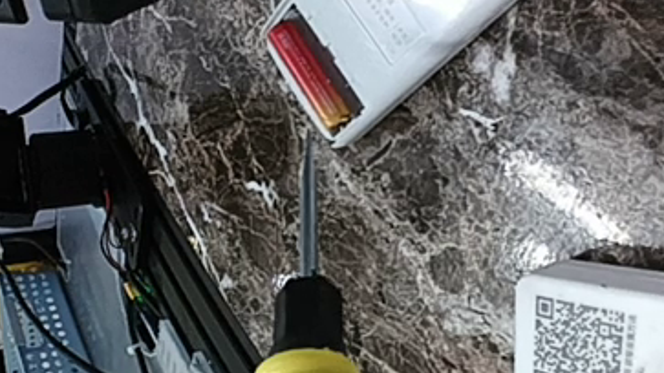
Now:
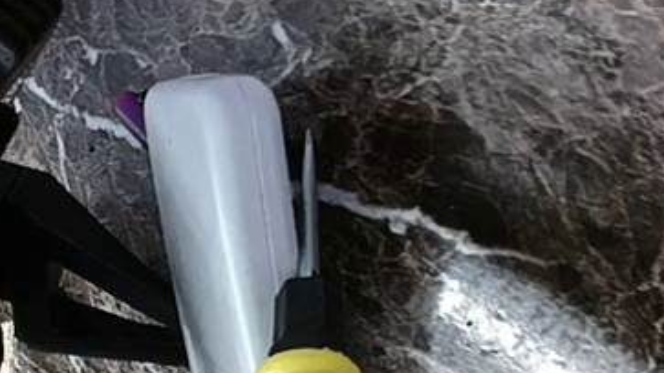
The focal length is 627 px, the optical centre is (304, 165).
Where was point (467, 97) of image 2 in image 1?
out of view
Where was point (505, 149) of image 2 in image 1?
out of view
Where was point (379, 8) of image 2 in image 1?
out of view
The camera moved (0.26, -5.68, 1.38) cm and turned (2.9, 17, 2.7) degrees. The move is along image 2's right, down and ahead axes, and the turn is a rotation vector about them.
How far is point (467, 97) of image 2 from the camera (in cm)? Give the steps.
Match in image 1: out of view, so can't triangulate
Estimated depth: about 13.2 cm
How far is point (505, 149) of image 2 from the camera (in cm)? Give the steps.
Match in image 1: out of view, so can't triangulate
Estimated depth: about 12.7 cm
